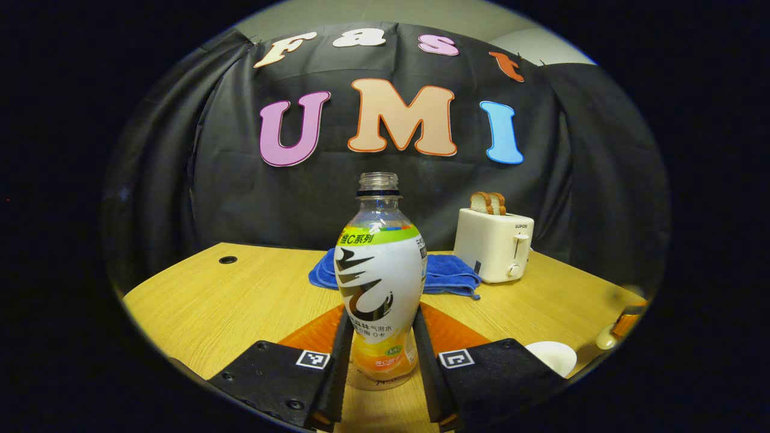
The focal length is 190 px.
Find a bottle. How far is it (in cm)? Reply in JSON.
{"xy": [381, 254], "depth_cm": 9.1}
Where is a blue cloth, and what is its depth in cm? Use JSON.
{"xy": [450, 275], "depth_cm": 35.5}
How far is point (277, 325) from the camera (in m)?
0.203
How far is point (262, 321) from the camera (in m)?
0.203
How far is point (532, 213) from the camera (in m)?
0.583
